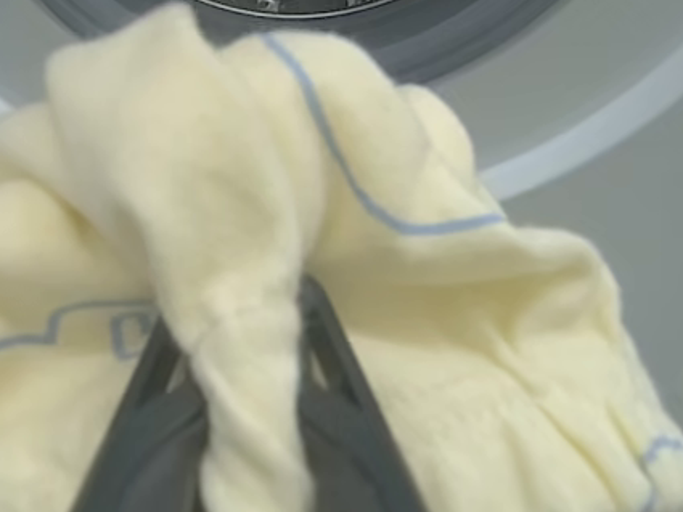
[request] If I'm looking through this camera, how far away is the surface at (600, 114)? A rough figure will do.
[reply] 0.41 m.
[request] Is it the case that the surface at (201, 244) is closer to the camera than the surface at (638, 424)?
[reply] yes
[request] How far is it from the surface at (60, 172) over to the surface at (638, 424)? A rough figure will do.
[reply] roughly 0.08 m
